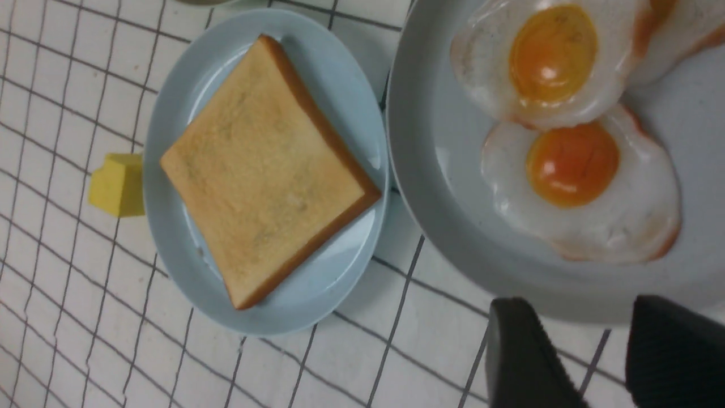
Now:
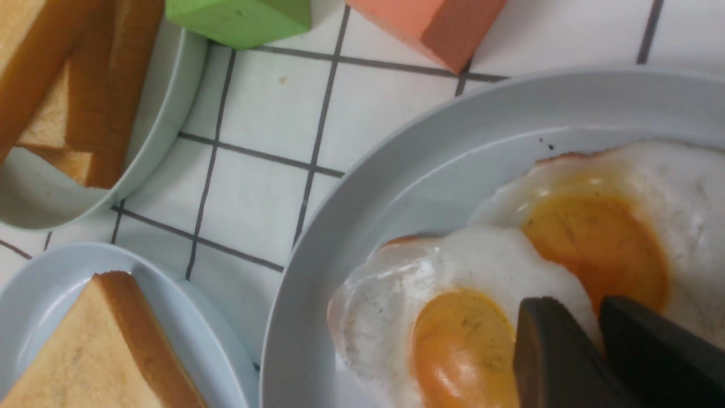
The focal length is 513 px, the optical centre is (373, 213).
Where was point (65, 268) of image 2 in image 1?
[229, 39]
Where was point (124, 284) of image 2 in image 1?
[277, 48]
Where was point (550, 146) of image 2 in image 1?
out of view
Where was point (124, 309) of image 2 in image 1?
[280, 62]
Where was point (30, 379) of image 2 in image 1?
[199, 122]
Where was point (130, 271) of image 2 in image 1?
[280, 40]
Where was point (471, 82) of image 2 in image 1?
out of view
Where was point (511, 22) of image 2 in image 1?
out of view
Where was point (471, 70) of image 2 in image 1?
out of view
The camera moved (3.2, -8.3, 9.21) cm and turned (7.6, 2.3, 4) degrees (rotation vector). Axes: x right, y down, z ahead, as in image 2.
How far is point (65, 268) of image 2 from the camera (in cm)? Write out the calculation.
Same point in image 1: (229, 39)
Lens distortion: small
Corrected for the turn = (229, 39) rotated by (-7.6, -2.3, -4) degrees = (203, 121)
Parallax in y = 121 − 268 = -147 px
Pixels from centre = 121 − 213 = -92 px
Depth = (focal length × move down − pixels from centre × move ahead) / parallax = (513 × (-8.3) − (-92) × 9.21) / (-147) = (-4257.9 − (-847.32)) / (-147) = -3410.58 / (-147) = 23.2 cm
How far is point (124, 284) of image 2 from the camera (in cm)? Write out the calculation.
Same point in image 1: (277, 48)
Lens distortion: small
Corrected for the turn = (277, 48) rotated by (-7.6, -2.3, -4) degrees = (250, 127)
Parallax in y = 127 − 284 = -157 px
Pixels from centre = 127 − 213 = -86 px
Depth = (focal length × move down − pixels from centre × move ahead) / parallax = (513 × (-8.3) − (-86) × 9.21) / (-157) = (-4257.9 − (-792.06)) / (-157) = -3465.84 / (-157) = 22.1 cm
